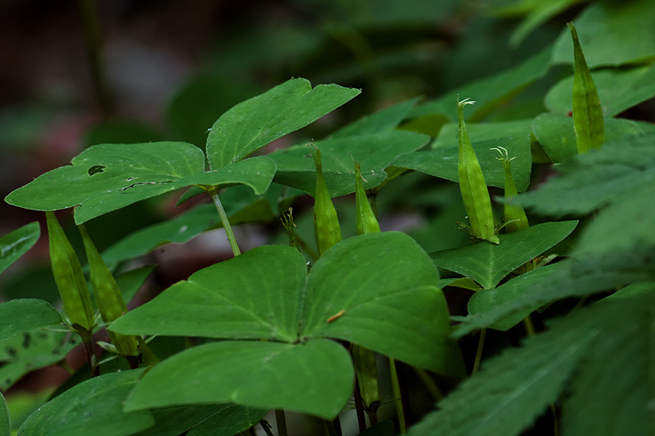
How far is the green leaf near (x=313, y=301) from where the picture was taken in cm?
11.9 cm.
what is distance of the pale green stem near (x=397, y=397) to the camera
Report lengths in cm.
13.7 cm.
Tell me the depth offset from the surface at (x=430, y=351) to the surface at (x=165, y=164). Report lengths in cm.
3.0 cm.
Which lies at the greater depth: the surface at (x=641, y=251) or the elongated seed capsule near (x=473, y=185)?
The elongated seed capsule near (x=473, y=185).
How far is the pale green stem near (x=397, y=397) located from the green leaf near (x=313, y=301) in cm?
3.0 cm.
How far off is the surface at (x=137, y=164) from whoever took this picture in cm?
14.2 cm.
Between the elongated seed capsule near (x=473, y=185) and the surface at (x=430, y=351), how far is it in cm?
3.6 cm.
